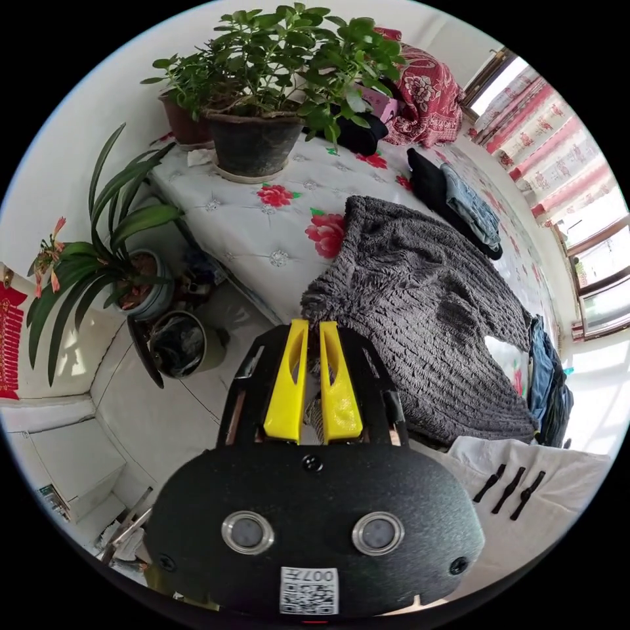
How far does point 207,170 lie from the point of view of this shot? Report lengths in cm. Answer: Roughly 29.9 cm.
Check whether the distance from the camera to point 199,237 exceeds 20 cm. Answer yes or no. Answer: yes
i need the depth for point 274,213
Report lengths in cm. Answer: Maybe 31.5 cm.
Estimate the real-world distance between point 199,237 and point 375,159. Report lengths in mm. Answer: Approximately 573 mm.
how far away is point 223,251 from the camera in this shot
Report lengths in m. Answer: Maybe 0.316 m.
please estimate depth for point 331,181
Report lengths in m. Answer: Roughly 0.375 m.
